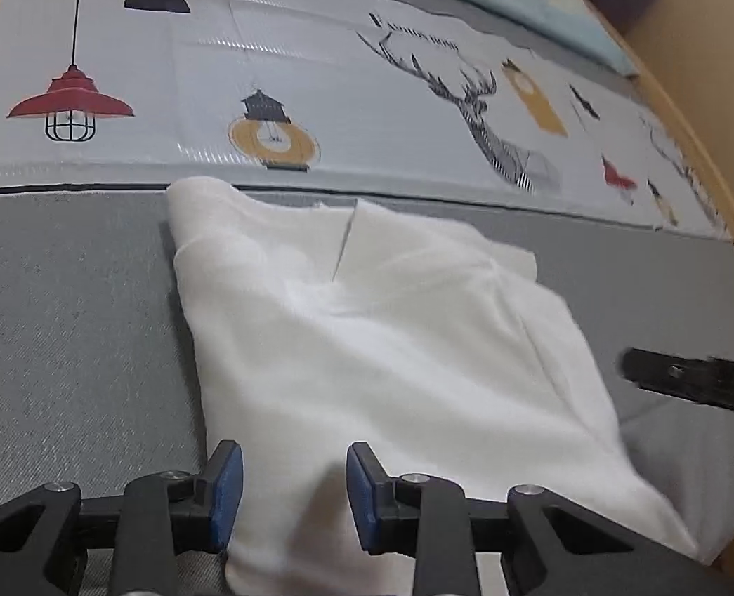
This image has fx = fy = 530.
Prompt: Tell me how far it is between the folded white garment at (384, 336) and the point at (600, 38).
Response: The distance separating the folded white garment at (384, 336) and the point at (600, 38) is roughly 102.9 cm.

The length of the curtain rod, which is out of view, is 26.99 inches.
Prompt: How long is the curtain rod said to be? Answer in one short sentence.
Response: The curtain rod is 26.99 inches long.

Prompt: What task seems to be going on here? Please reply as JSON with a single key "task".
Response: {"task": "folding or handling a piece of cloth"}

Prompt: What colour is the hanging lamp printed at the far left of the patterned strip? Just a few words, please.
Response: Red

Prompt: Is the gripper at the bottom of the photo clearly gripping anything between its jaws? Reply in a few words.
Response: No, its jaws look open.

